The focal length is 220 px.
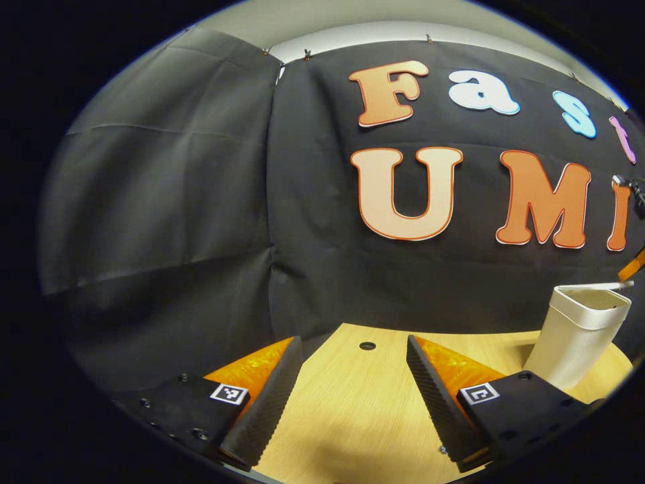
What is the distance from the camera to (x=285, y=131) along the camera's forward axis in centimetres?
65.9

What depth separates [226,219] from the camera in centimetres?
53.4

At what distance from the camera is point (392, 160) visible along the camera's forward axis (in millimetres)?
597

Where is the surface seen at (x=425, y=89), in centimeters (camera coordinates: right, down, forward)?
(32.4, -60.8, 49.6)

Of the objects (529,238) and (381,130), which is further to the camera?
(381,130)

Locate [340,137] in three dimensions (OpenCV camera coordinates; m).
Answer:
(0.054, -0.423, 0.682)

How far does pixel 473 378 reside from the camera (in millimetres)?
65

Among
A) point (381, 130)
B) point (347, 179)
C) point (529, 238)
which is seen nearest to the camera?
point (529, 238)

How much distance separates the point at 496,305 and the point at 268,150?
37.88 inches

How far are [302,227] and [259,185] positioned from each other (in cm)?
20.7

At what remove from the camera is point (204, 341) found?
0.448 m

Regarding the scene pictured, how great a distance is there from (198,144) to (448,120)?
733 mm

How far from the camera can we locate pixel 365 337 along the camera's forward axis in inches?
25.37

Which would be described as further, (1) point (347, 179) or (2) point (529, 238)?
(1) point (347, 179)

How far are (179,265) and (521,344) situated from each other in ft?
3.262

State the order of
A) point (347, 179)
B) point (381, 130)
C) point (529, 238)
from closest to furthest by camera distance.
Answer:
point (529, 238), point (381, 130), point (347, 179)

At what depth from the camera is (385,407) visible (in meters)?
0.316

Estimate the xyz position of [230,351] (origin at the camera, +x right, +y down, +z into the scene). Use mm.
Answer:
(-277, 349, 507)

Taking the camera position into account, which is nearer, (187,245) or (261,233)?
(187,245)

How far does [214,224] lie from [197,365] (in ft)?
1.410

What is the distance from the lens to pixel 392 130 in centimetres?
58.2

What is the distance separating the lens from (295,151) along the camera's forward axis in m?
0.667

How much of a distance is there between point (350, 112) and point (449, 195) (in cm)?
48.4
